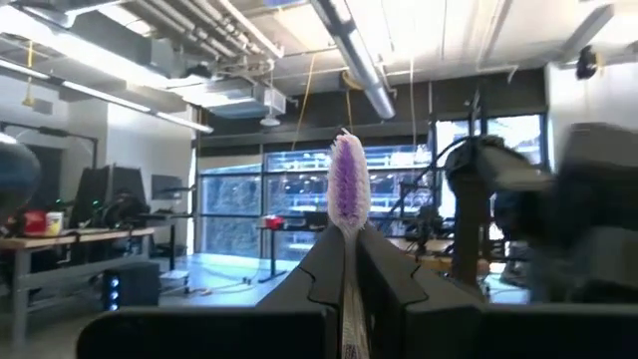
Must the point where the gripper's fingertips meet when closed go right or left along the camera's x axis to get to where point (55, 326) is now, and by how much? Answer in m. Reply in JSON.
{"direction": "left", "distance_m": 2.311}

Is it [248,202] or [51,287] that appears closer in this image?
[51,287]

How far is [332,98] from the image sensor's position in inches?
191.46

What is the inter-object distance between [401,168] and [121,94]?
383.9 centimetres

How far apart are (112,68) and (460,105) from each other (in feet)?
13.589

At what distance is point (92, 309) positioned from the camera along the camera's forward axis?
123.52 inches

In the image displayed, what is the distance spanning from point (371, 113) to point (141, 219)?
128.61 inches

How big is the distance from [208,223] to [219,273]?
3.951 ft

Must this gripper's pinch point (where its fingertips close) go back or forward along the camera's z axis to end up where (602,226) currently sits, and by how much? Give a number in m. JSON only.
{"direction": "forward", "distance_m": 0.088}

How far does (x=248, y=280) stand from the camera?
4.250 metres

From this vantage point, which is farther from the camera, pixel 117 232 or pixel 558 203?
pixel 117 232

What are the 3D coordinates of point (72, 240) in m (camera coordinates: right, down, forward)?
(-2.170, 0.508, 2.783)

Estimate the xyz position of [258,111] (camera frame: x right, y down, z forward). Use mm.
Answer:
(-944, -1080, 4887)

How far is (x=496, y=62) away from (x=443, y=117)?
0.879m

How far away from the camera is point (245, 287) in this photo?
398.4 centimetres

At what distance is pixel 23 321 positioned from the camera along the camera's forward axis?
253.5 cm

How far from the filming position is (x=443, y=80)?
434.4 centimetres

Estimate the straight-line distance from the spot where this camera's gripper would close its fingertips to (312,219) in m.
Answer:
4.217

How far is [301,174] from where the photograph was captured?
501.4 cm

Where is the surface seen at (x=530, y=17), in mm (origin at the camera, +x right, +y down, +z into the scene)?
(2023, -1592, 3076)

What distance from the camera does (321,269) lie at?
0.074 meters

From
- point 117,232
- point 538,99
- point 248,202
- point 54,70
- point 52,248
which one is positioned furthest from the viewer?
point 248,202

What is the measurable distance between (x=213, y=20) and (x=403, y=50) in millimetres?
2031

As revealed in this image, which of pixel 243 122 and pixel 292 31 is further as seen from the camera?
pixel 243 122

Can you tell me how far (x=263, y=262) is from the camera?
4970 millimetres

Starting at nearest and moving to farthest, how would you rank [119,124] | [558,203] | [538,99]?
[558,203] → [538,99] → [119,124]

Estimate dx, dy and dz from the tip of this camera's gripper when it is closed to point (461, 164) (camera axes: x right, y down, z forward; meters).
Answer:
(0.198, -0.047, 0.368)
